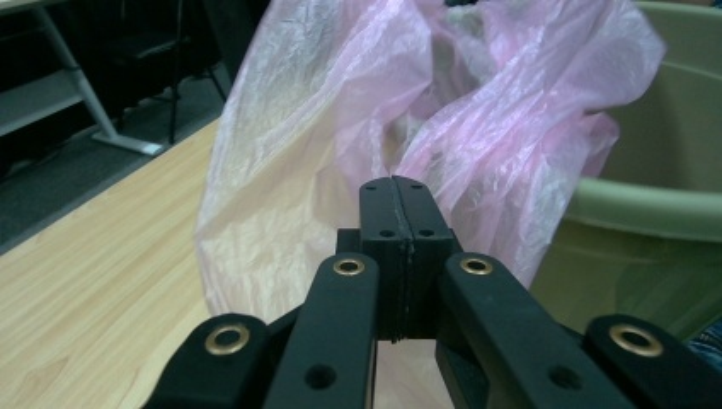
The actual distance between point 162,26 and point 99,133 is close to 0.7 meters.
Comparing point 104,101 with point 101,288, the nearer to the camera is point 101,288.
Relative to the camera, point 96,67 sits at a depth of 1.9 meters.
